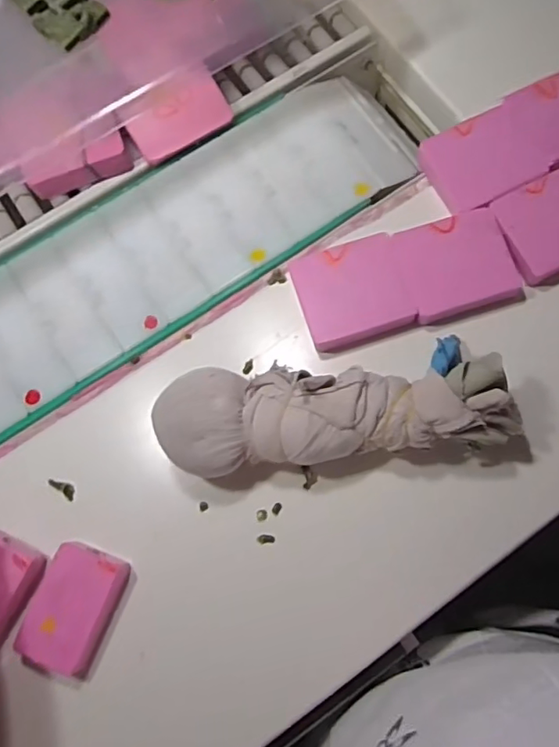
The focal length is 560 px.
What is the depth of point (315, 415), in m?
0.334
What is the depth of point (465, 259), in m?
0.401
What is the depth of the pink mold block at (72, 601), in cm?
35.2
